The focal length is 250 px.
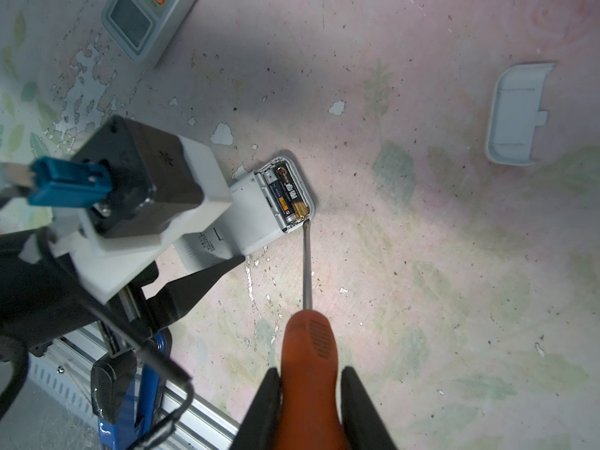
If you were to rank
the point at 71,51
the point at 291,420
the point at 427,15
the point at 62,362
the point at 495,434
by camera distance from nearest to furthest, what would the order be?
the point at 291,420 < the point at 427,15 < the point at 495,434 < the point at 71,51 < the point at 62,362

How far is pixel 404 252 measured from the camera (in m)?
0.20

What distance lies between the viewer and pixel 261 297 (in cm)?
23.8

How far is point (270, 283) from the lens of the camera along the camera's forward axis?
233mm

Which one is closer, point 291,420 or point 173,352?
point 291,420

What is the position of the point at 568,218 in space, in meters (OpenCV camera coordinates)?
(0.183, -0.005, 0.167)

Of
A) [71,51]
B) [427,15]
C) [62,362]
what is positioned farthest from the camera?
[62,362]

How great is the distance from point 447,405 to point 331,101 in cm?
25.2

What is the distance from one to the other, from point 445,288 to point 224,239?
185 millimetres

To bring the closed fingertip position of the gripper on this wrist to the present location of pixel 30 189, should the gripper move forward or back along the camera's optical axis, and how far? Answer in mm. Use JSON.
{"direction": "back", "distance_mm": 19}

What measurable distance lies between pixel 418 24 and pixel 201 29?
168 mm

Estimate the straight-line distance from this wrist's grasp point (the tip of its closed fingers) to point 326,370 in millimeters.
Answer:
17

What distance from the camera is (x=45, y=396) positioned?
34.3 centimetres

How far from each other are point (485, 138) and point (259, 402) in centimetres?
20.3

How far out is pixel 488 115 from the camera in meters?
0.17

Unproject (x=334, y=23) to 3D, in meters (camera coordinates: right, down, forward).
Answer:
(0.026, -0.137, 0.190)

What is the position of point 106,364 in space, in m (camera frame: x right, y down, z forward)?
(-0.170, 0.115, 0.223)

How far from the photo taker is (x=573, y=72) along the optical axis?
0.16m

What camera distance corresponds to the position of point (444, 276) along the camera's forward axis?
19.3 centimetres

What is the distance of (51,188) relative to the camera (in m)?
0.07

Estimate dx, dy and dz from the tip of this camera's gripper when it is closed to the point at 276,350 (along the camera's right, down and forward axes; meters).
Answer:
(-0.024, 0.059, 0.149)

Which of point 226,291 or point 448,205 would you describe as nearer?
point 448,205

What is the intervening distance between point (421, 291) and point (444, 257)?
31 mm

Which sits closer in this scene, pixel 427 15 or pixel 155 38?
pixel 427 15

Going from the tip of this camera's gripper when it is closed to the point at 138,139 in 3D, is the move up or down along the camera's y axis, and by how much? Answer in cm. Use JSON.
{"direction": "up", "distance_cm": 8.1}

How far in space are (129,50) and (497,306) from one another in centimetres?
35.0

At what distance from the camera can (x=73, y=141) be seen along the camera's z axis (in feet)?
0.88
